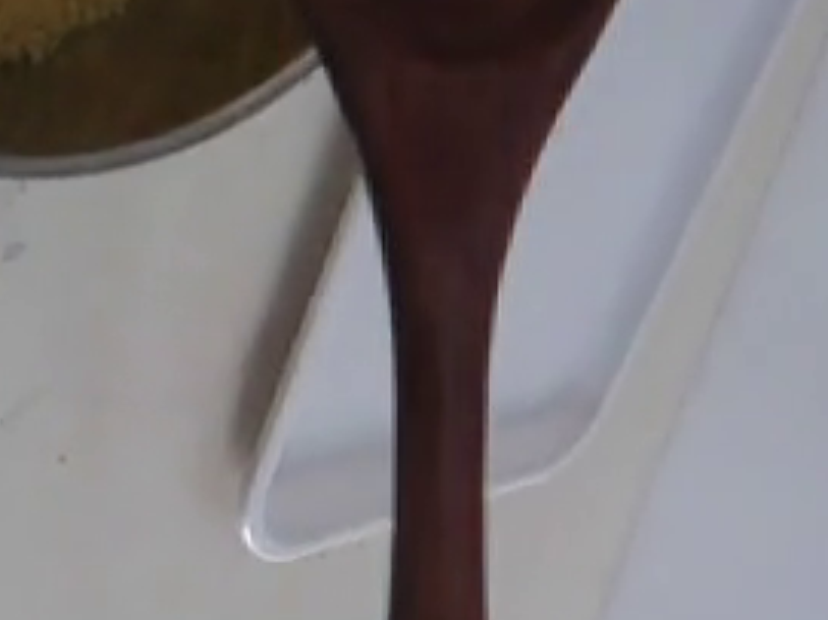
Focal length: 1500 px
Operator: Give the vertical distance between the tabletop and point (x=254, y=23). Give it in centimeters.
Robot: approx. 5.6 centimeters
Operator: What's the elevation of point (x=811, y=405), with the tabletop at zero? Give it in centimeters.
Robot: approx. 4.9 centimeters
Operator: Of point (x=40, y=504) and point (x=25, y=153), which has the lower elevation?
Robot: point (x=40, y=504)
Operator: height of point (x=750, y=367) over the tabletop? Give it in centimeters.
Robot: approx. 1.9 centimeters
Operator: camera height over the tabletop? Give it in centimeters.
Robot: approx. 19.0 centimeters
